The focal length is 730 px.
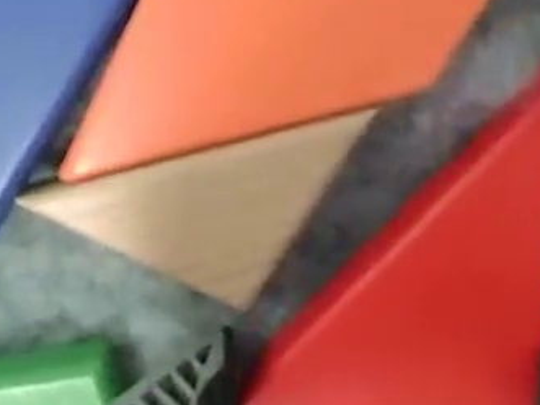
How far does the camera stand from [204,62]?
9.1cm

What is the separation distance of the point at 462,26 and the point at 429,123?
1.7cm

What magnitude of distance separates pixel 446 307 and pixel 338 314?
16 millimetres

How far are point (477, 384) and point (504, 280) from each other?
0.018 m

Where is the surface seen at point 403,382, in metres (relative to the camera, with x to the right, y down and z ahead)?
(0.020, 0.027, 0.109)

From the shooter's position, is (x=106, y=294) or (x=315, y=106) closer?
(x=315, y=106)

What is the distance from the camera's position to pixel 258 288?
4.04 inches

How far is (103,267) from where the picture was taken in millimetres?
112

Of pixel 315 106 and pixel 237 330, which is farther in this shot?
pixel 237 330

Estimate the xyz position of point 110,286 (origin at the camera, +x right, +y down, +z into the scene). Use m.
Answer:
(-0.024, 0.013, 0.114)

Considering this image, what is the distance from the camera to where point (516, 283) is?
0.103m

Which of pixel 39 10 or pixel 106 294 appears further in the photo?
pixel 106 294

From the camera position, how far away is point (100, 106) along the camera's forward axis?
3.68 inches

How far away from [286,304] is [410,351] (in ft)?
0.067

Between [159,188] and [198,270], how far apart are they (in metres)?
0.013

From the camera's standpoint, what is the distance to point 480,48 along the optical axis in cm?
9.9

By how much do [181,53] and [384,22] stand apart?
24 millimetres

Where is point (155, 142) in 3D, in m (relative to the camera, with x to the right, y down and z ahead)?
(-0.014, -0.007, 0.095)

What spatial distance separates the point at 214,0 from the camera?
88 mm

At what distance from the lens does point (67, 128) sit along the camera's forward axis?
101mm

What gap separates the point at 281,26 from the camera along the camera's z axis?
8.9 centimetres
